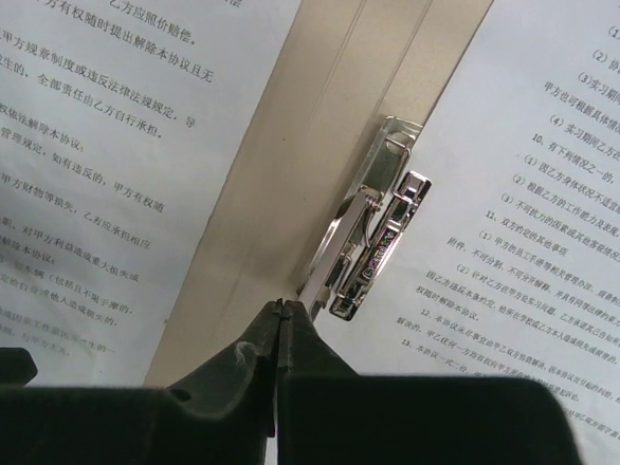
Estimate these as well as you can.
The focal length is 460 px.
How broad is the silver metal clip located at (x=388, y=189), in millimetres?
27 mm or so.

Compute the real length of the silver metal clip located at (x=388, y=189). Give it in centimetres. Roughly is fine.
Probably 8 cm.

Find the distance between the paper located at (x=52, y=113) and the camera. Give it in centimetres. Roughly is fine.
Its depth is about 17 cm.

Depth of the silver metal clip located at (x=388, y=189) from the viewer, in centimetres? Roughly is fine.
The camera is 18 cm from the silver metal clip located at (x=388, y=189).

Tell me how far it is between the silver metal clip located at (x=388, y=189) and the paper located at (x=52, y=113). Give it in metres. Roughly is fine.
About 0.13 m apart.

